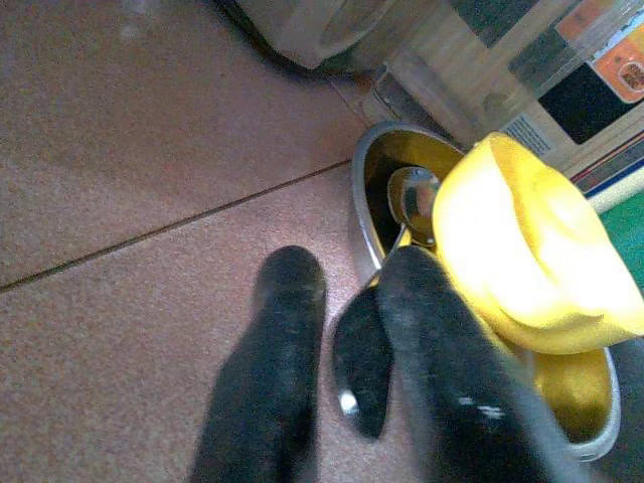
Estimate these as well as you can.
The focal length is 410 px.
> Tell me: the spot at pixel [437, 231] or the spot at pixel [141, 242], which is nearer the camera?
the spot at pixel [141, 242]
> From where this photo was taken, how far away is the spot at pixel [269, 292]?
approx. 0.084 m
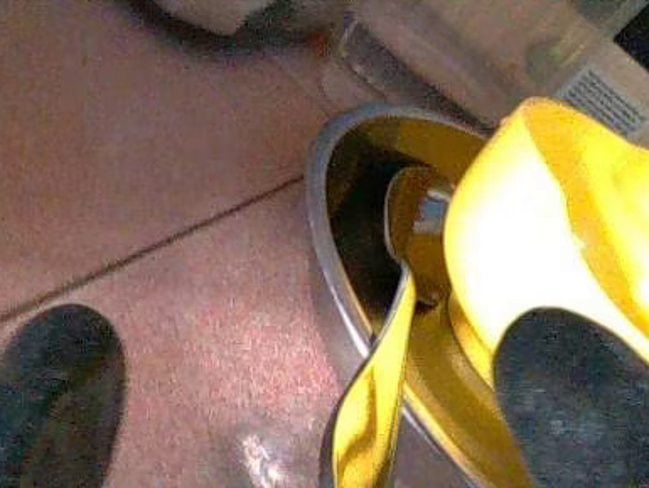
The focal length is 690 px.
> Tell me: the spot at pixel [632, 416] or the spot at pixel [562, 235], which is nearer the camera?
the spot at pixel [632, 416]
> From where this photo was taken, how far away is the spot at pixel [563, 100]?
approx. 0.301 m
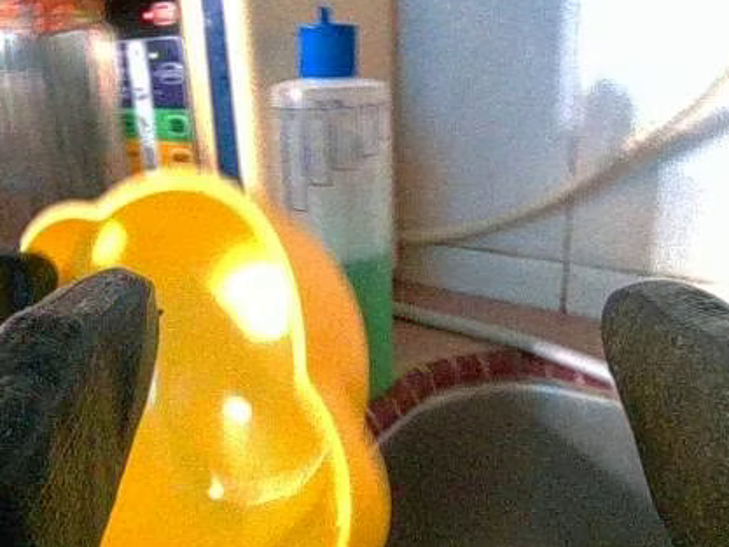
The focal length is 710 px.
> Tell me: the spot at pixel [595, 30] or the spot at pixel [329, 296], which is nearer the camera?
the spot at pixel [329, 296]
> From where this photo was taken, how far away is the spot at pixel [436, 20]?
approx. 0.497 m
